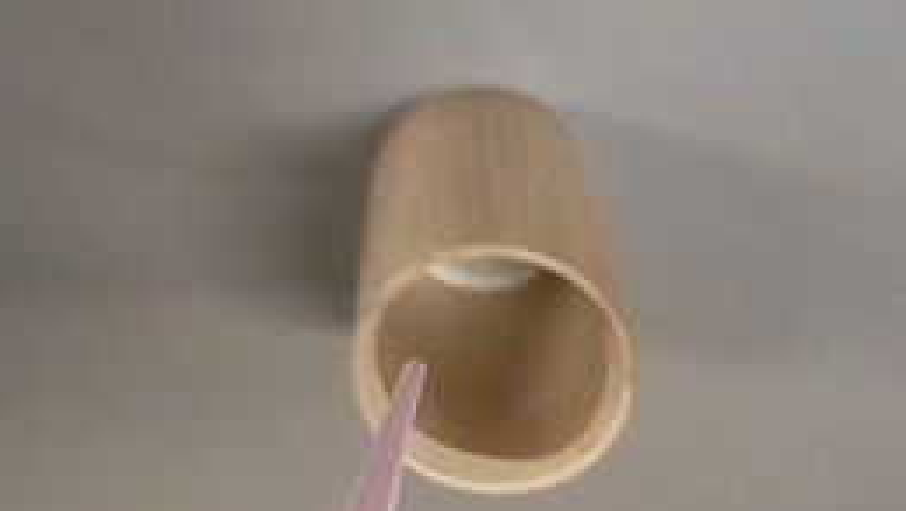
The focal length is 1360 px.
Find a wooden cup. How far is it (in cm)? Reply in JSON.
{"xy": [491, 285], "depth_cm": 49.0}
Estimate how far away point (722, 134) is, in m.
0.48
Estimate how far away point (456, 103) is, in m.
0.47
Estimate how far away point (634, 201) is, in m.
0.50
